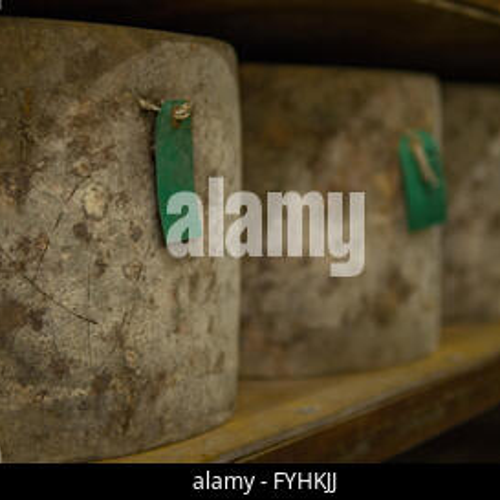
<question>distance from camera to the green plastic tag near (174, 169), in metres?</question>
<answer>roughly 1.021 m</answer>
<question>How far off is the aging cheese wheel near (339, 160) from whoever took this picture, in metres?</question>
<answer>roughly 1.254 m</answer>
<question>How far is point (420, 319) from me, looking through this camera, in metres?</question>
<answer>roughly 1.334 m</answer>
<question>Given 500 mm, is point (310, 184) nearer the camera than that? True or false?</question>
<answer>false</answer>
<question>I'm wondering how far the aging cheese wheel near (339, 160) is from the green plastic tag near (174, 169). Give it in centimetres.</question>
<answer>roughly 26.6 cm</answer>
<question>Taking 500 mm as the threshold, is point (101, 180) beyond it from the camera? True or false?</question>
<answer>true</answer>
